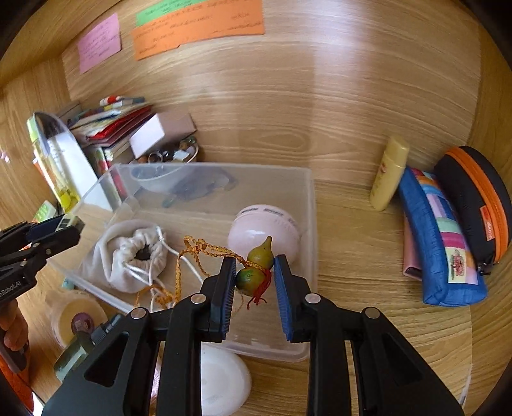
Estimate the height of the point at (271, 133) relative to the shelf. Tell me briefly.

It's 0.069 metres up.

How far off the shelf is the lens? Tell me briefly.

The camera is at 0.178 metres.

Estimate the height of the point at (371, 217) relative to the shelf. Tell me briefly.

It's 0.000 metres up.

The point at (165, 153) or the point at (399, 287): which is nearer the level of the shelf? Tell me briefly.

It's the point at (399, 287).

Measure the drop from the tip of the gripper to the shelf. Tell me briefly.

I'd estimate 0.061 metres.

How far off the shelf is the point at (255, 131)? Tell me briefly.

It's 0.071 metres up.

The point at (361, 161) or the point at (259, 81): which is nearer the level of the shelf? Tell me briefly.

It's the point at (361, 161).

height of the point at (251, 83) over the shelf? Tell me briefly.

Its height is 0.141 metres.

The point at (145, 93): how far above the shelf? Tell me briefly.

It's 0.151 metres up.

